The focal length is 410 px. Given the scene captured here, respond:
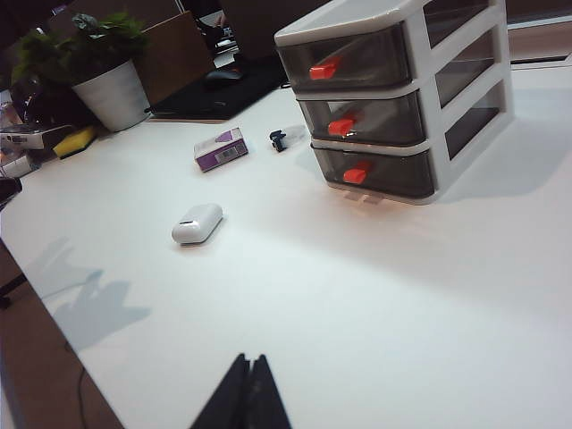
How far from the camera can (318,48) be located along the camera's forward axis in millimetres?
319

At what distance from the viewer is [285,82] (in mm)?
831

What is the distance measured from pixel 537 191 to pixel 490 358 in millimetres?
157

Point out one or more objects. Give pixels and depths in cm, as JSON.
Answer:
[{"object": "potted plant", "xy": [104, 63], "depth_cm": 93.2}]

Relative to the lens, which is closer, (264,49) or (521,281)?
(521,281)

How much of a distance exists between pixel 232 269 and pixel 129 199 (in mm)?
305

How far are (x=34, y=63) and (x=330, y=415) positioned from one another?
0.962 metres

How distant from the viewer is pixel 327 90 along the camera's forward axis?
0.340m

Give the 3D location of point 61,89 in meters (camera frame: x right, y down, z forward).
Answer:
(-0.543, -0.291, 0.964)

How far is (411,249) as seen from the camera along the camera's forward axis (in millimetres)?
309

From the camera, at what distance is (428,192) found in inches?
13.41

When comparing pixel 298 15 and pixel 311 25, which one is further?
pixel 298 15

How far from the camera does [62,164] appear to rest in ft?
3.029

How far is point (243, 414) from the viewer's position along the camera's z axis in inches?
3.44

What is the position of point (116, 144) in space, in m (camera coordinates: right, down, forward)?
(-0.385, -0.152, 0.901)

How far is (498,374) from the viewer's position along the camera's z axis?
0.211 m

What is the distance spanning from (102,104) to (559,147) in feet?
3.054

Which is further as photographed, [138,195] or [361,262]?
[138,195]
